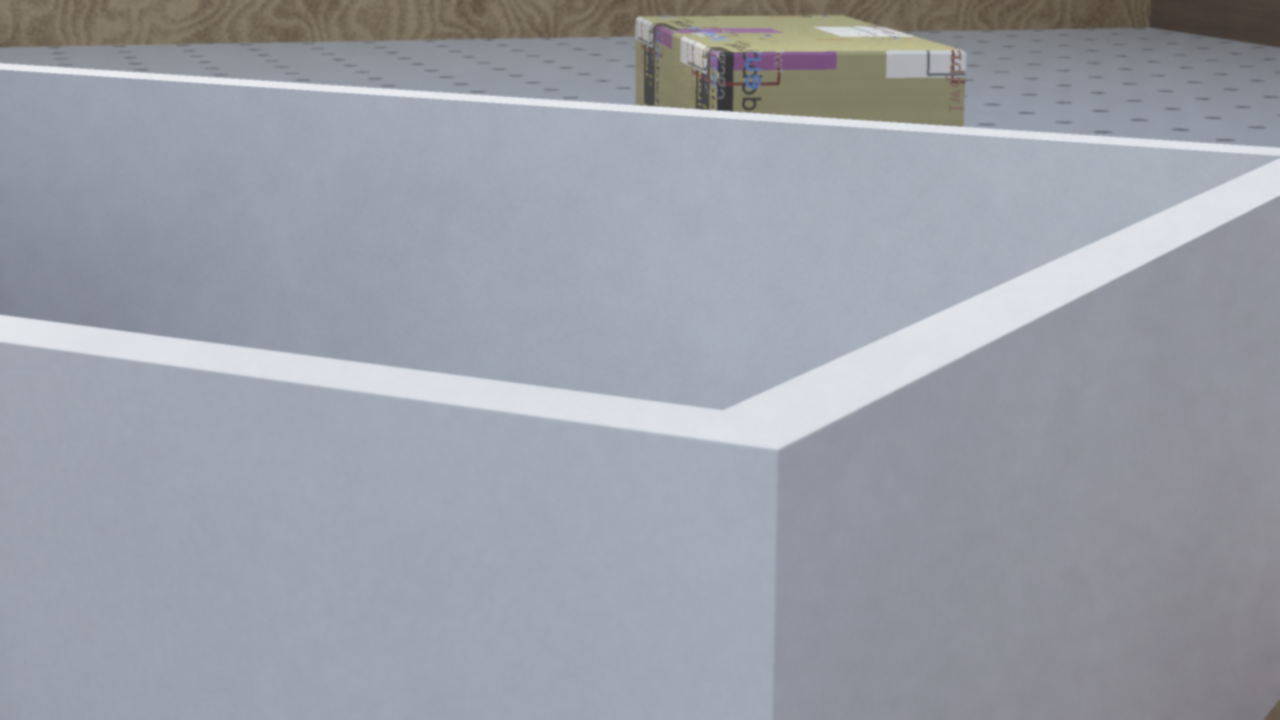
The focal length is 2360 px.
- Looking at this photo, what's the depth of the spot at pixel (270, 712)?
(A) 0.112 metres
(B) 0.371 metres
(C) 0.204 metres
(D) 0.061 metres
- (C)
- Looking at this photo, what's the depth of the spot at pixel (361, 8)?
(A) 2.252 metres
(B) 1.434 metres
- (B)
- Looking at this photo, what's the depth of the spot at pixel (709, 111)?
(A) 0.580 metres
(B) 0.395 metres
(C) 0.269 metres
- (B)
